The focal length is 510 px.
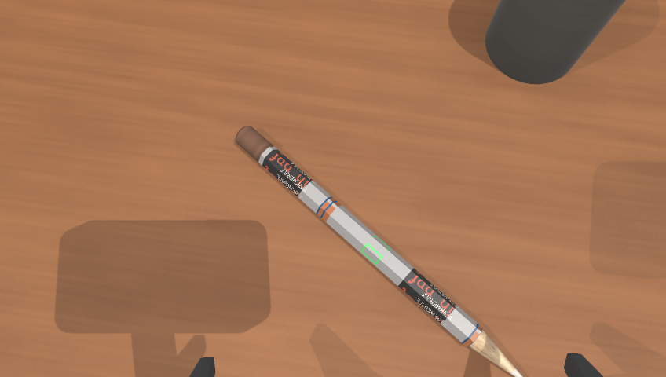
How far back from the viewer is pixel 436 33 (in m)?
0.230

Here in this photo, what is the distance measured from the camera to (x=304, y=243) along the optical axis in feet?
0.660

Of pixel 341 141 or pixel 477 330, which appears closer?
pixel 477 330

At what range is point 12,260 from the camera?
0.201 meters

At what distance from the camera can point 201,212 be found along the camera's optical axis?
206mm

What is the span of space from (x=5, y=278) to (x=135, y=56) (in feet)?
0.351

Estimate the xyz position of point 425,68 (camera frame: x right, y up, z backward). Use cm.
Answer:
(4.1, 5.3, -22.5)

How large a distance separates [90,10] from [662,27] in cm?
26.3

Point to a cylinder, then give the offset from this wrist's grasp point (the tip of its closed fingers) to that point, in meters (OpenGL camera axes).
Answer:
[544, 35], offset (0.064, 0.106, -0.049)

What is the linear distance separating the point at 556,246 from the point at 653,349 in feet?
0.161

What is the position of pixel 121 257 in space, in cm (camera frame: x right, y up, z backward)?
(-8.4, -2.7, -20.0)

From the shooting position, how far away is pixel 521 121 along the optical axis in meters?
0.216

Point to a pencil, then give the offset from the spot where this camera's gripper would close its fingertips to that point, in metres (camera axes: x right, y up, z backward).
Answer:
[373, 248], offset (-0.001, 0.026, -0.049)

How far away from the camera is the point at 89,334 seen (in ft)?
0.628

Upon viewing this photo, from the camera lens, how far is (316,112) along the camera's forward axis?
8.62 inches

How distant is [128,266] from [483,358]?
0.460ft

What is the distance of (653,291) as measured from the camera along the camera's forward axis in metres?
0.193

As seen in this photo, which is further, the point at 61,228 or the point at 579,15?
the point at 61,228
